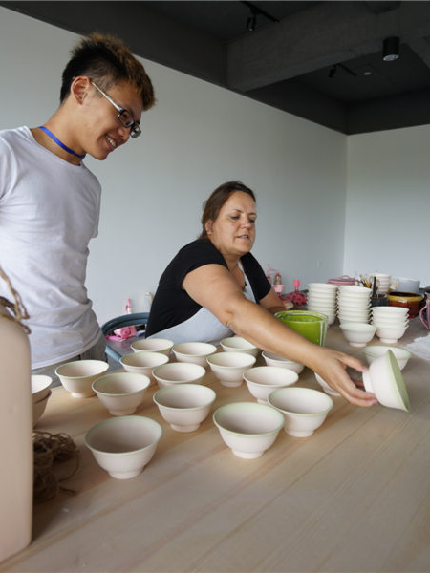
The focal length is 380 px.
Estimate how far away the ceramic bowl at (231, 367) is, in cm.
99.8
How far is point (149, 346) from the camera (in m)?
1.131
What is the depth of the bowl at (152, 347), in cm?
116.4
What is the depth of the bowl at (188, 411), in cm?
76.7
